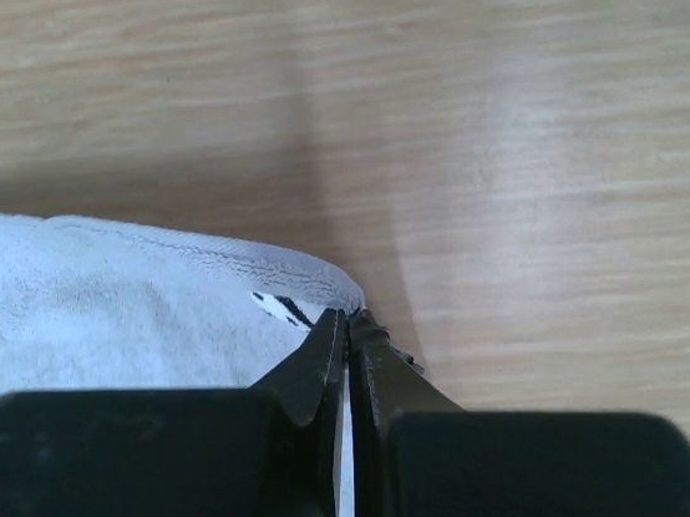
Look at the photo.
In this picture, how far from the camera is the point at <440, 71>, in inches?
7.9in.
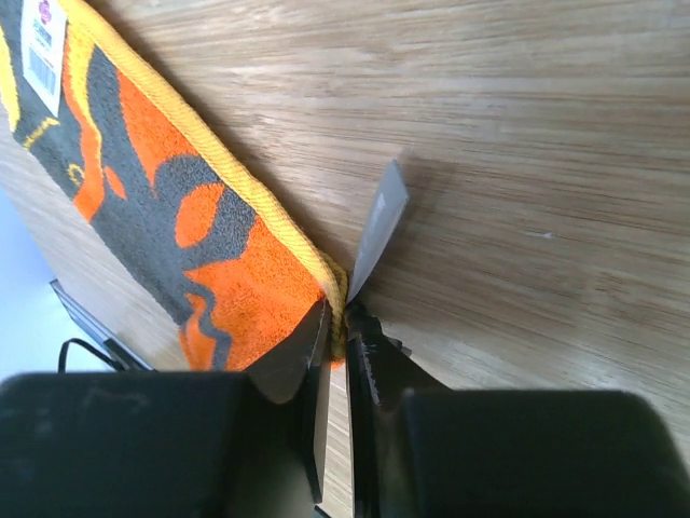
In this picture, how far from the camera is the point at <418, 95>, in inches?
3.7in.
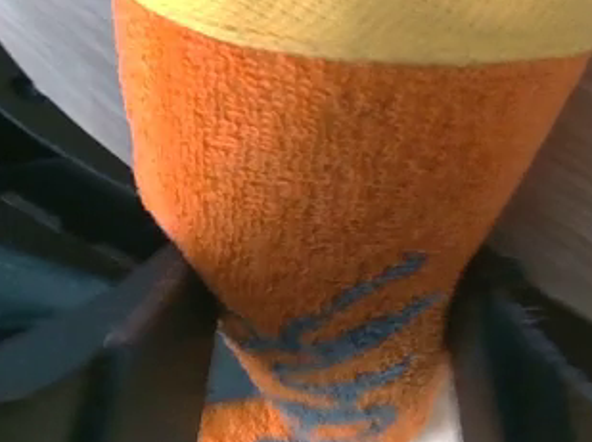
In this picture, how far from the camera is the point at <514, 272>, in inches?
4.8in.
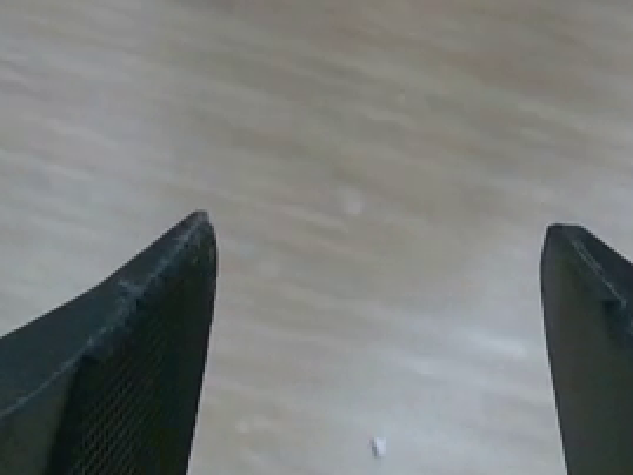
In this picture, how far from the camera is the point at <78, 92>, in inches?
10.3in.
